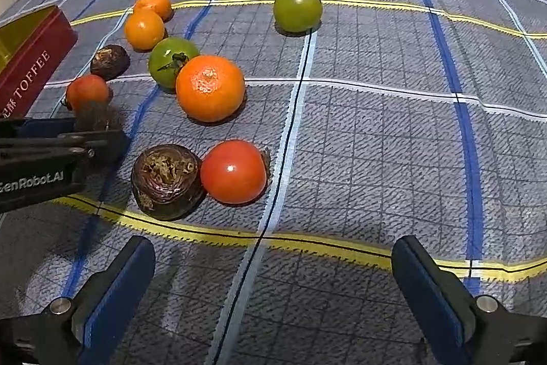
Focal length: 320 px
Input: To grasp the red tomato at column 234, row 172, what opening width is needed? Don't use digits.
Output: Three centimetres.
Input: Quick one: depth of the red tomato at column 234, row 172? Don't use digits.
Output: Fourteen centimetres.
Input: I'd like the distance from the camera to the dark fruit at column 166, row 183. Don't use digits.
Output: Fifteen centimetres.
